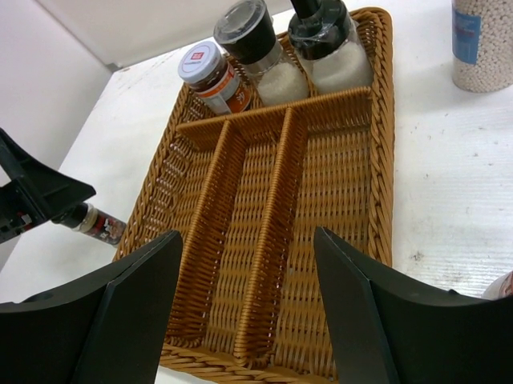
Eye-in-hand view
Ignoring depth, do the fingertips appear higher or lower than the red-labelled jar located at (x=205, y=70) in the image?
Lower

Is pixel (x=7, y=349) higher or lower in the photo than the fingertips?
Lower

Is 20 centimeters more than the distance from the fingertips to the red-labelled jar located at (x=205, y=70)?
No

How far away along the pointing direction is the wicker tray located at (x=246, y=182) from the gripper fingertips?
18.2 centimeters

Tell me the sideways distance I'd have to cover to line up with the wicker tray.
0.8 centimeters left

